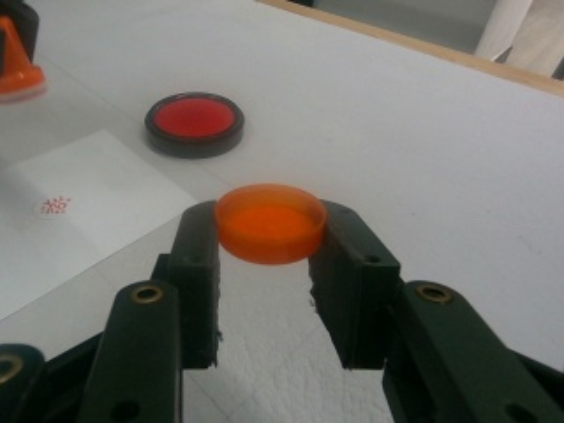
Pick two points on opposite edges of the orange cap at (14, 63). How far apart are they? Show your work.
True size: about 3.1 cm
Edge pixels: (14, 29), (14, 101)
Size in pixels = 101 - 29 = 72 px
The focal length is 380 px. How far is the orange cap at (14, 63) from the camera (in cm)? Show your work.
Depth = focal length * true size / size in pixels = 380 * 3.1 / 72 = 16.4 cm
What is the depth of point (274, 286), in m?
0.18
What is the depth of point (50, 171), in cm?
23.8
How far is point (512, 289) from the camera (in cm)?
18.1
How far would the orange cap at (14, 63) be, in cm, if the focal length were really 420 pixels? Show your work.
Depth = focal length * true size / size in pixels = 420 * 3.1 / 72 = 18.1 cm
